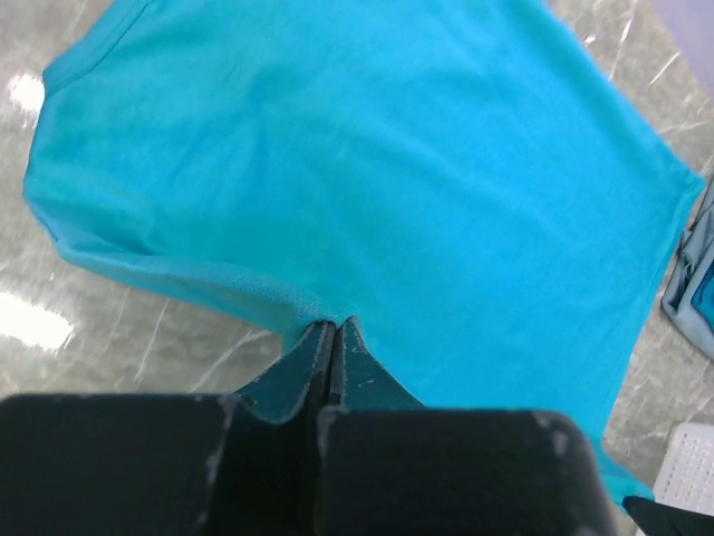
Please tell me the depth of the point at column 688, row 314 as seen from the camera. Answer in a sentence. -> From the viewpoint of this photo, the point at column 688, row 314 is 50.6 cm away.
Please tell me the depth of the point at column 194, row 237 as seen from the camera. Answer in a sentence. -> From the viewpoint of this photo, the point at column 194, row 237 is 27.4 cm away.
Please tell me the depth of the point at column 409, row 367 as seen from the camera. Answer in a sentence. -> From the viewpoint of this photo, the point at column 409, row 367 is 36.3 cm away.
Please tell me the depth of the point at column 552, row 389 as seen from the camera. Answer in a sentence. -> From the viewpoint of this photo, the point at column 552, row 389 is 44.8 cm away.
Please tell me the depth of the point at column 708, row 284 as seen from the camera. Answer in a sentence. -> From the viewpoint of this photo, the point at column 708, row 284 is 49.7 cm away.
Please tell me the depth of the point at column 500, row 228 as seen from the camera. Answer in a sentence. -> From the viewpoint of this photo, the point at column 500, row 228 is 39.2 cm away.
